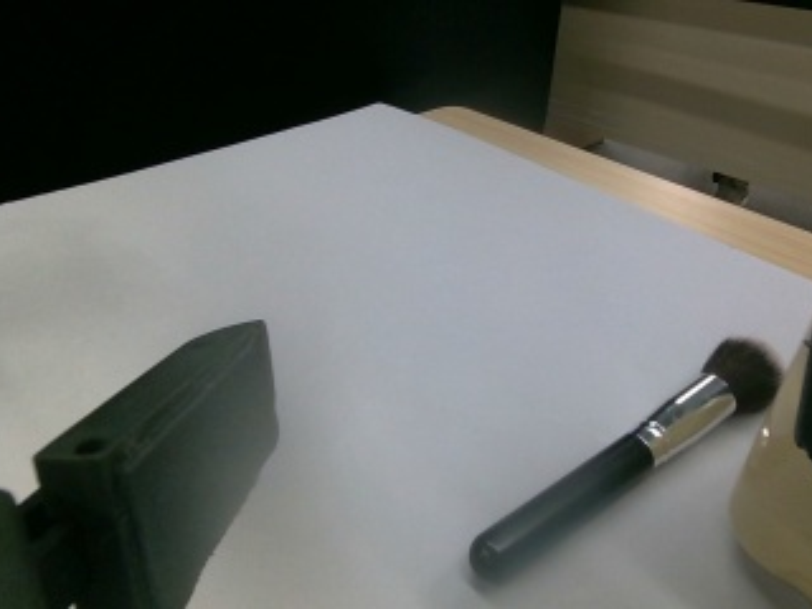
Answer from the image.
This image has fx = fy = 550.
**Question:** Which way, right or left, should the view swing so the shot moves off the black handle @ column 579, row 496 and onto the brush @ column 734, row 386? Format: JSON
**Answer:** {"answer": "right"}

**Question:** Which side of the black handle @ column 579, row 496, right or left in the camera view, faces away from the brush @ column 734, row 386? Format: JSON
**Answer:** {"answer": "left"}

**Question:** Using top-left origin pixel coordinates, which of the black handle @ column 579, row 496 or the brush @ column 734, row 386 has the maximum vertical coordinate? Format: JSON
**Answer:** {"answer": "the black handle"}

